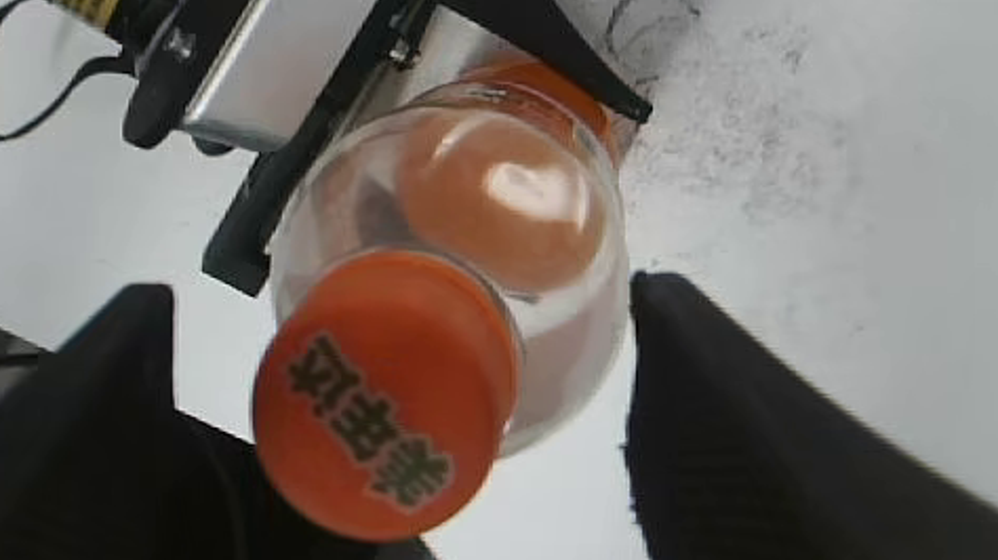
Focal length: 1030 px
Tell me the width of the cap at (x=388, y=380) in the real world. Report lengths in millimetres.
Best guess: 26 millimetres.
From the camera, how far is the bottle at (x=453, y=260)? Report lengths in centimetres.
Depth: 12 centimetres.
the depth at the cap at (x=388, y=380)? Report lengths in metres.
0.11 metres.
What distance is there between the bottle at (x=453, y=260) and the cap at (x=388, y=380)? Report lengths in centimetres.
Around 2 centimetres.
